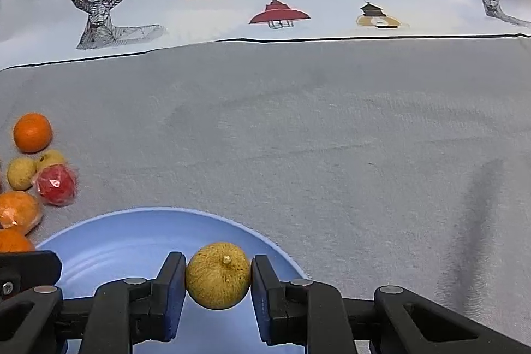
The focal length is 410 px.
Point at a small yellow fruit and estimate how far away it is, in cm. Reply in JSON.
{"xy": [219, 276], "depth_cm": 13.1}
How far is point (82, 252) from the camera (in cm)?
24.9
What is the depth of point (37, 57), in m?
0.510
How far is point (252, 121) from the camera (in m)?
0.361
